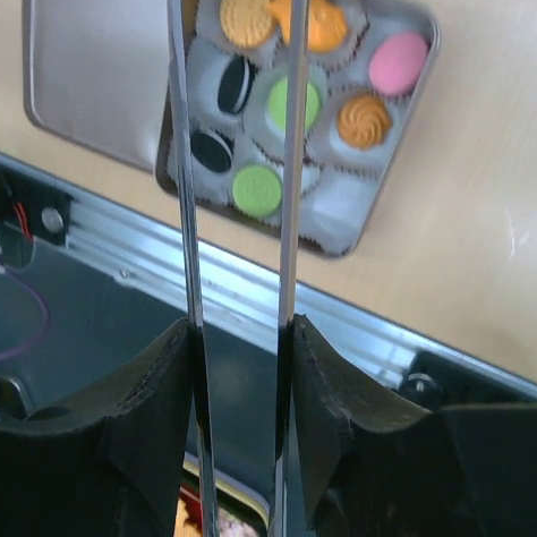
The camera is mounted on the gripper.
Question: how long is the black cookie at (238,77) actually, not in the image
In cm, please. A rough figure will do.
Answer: Approximately 4 centimeters

